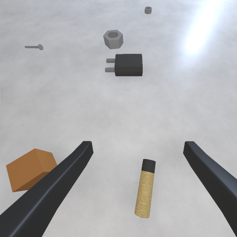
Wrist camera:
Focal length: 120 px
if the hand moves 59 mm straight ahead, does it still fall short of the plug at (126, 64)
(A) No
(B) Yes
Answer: B
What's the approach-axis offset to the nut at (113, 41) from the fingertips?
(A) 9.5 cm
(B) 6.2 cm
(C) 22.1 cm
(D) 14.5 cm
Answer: D
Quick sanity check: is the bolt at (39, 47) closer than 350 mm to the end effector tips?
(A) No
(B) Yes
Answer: B
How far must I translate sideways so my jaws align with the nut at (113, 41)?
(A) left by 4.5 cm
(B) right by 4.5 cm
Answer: A
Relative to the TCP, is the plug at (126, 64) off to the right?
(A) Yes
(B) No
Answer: B
